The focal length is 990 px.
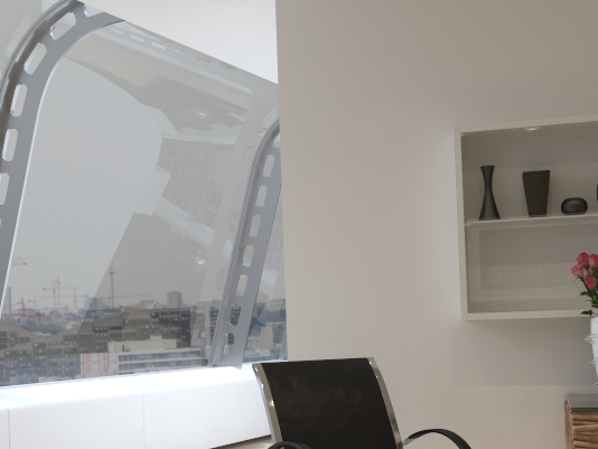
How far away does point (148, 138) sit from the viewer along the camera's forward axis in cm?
806

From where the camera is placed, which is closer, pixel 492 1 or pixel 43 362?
pixel 492 1

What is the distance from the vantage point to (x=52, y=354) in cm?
751

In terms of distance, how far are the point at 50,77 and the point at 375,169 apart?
250 cm

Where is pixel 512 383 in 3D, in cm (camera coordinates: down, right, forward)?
(77, 102, 482)

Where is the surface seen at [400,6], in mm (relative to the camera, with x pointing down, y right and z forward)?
(-1087, 501, 5116)

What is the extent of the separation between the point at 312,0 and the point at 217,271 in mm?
4595

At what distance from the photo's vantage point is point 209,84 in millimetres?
8279

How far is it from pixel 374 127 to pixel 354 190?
0.33 meters

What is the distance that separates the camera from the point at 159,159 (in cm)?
825

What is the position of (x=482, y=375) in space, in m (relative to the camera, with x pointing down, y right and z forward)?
(0.74, 0.89, 4.86)

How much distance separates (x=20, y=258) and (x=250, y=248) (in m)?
3.28

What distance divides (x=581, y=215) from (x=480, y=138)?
1.92 feet

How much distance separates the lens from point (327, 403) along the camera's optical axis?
14.6 feet

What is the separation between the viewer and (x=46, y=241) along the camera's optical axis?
720 centimetres

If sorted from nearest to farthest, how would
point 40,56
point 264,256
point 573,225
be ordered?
point 573,225 < point 40,56 < point 264,256

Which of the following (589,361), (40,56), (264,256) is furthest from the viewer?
(264,256)

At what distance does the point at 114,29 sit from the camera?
689 cm

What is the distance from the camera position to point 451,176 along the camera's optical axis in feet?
16.3

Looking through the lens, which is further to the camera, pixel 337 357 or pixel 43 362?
pixel 43 362

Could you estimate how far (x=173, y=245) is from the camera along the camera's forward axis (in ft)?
28.5

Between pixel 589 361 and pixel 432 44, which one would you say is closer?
pixel 589 361

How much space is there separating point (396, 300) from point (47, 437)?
302 cm
